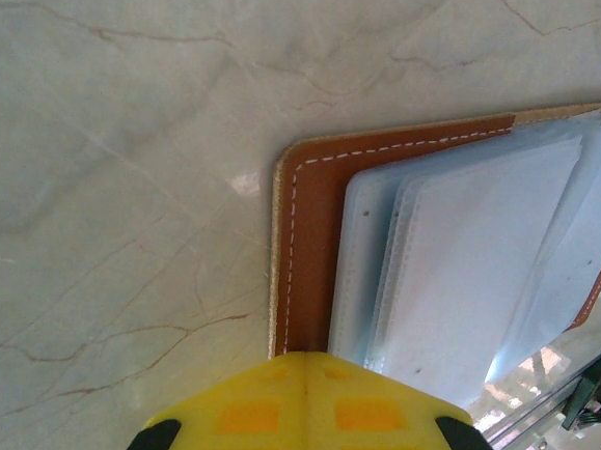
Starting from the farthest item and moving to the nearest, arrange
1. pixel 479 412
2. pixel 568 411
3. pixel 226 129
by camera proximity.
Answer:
pixel 568 411 → pixel 479 412 → pixel 226 129

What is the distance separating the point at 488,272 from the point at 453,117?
0.147ft

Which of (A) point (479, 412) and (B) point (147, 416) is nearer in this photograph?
(B) point (147, 416)

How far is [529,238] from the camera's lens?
0.112m

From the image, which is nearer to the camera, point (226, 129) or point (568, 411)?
point (226, 129)

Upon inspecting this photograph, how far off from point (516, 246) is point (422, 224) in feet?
0.146

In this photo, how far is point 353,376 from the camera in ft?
0.251

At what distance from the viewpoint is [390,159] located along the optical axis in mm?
78

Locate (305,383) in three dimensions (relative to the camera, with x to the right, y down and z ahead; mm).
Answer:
(1, 29, 74)

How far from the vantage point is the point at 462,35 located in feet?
0.249

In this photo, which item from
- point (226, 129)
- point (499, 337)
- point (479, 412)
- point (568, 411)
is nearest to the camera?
point (226, 129)

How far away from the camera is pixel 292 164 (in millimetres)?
67

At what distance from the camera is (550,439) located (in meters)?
0.325

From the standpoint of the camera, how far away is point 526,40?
8.6 cm

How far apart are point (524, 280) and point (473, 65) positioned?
0.240ft

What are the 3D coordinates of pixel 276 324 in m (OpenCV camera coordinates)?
(-0.005, 0.020, 0.084)

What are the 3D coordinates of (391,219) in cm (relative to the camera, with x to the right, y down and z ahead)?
(1.8, -0.1, 8.0)

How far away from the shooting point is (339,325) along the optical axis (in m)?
0.089

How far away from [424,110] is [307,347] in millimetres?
56

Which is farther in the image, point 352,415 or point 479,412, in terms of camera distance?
point 479,412

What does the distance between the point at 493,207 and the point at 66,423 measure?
0.316ft

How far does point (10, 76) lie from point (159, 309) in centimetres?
4.0

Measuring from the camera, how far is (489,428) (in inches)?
9.23
